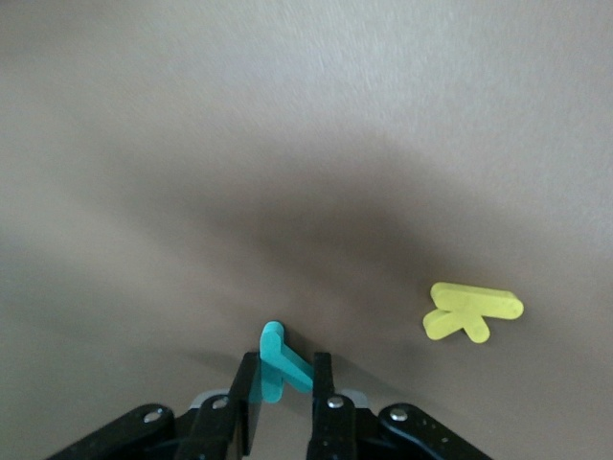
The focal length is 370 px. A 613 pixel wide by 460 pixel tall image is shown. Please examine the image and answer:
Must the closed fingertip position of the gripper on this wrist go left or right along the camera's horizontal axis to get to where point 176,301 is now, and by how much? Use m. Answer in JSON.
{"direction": "left", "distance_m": 0.045}

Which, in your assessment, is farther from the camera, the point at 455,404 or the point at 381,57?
the point at 455,404

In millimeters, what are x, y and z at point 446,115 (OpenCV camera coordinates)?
(47, -40, 125)

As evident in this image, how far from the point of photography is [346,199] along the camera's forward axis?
0.448 ft

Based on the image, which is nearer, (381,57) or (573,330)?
(381,57)

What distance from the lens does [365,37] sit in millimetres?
120

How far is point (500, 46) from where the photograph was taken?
118mm

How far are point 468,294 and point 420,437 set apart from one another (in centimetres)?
5.9

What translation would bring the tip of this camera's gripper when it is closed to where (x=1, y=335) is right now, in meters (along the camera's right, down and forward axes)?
(-0.128, -0.017, 0.001)

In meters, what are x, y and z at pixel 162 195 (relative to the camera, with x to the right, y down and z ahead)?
(-0.056, -0.015, 0.141)

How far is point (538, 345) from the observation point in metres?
0.149

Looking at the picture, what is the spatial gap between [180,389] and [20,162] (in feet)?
0.373

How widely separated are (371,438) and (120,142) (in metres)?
0.131

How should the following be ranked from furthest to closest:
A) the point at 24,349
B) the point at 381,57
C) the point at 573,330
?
the point at 24,349, the point at 573,330, the point at 381,57

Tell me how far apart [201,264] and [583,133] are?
0.476ft

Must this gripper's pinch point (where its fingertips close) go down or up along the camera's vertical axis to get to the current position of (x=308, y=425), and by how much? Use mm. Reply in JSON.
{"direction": "down", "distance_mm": 25}

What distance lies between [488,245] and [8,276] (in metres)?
0.196

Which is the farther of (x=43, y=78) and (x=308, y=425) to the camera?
(x=308, y=425)

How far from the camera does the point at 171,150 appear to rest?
0.135m

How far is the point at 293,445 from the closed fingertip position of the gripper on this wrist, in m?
0.037

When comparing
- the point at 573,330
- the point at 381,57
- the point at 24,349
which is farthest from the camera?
the point at 24,349

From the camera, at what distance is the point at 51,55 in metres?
0.128

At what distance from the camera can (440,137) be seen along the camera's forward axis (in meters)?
0.128

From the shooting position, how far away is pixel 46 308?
15.9 cm

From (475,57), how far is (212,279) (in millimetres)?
124

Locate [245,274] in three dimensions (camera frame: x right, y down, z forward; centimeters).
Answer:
(-2.5, 1.6, 14.8)

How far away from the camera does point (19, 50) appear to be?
0.421 feet
